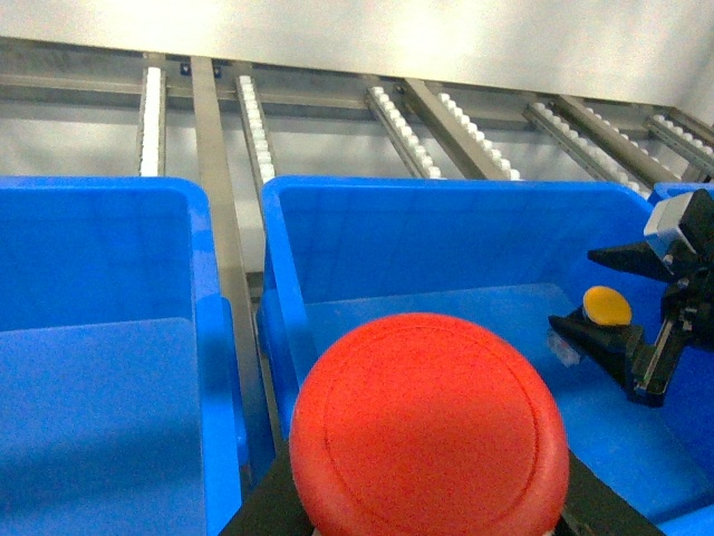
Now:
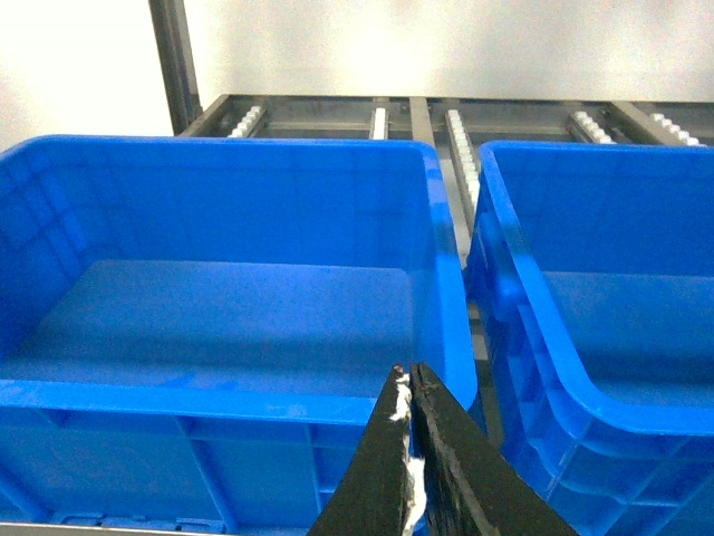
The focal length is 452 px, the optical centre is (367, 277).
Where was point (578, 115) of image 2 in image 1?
[375, 91]
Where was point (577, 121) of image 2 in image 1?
[374, 97]
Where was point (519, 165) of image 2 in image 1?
[310, 204]
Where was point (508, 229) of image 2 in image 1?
[293, 333]
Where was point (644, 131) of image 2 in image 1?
[432, 114]
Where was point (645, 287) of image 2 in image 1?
[439, 306]
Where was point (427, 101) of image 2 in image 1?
[213, 63]
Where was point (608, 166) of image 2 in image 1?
[403, 201]
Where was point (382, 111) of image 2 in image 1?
[156, 71]
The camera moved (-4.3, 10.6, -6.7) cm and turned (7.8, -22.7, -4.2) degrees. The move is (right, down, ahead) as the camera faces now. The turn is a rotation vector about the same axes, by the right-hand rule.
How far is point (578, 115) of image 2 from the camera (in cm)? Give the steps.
In image 1: (375, 91)
Lens distortion: small
With the camera's turn undone = (375, 91) rotated by (-7.8, 22.7, 4.2) degrees = (573, 154)
Disparity in y = 154 - 115 = 39 px
Pixels from centre = 154 - 277 = -123 px
Depth = (focal length · move down - pixels from centre · move ahead) / disparity = (452 · 10.6 - (-123) · (-6.7)) / 39 = (4791.2 - 824.1) / 39 = 3967.1 / 39 = 101.7 cm
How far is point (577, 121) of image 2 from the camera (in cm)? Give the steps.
In image 1: (374, 97)
Lens distortion: small
With the camera's turn undone = (374, 97) rotated by (-7.8, 22.7, 4.2) degrees = (572, 160)
Disparity in y = 160 - 121 = 39 px
Pixels from centre = 160 - 277 = -117 px
Depth = (focal length · move down - pixels from centre · move ahead) / disparity = (452 · 10.6 - (-117) · (-6.7)) / 39 = (4791.2 - 783.9) / 39 = 4007.3 / 39 = 102.8 cm
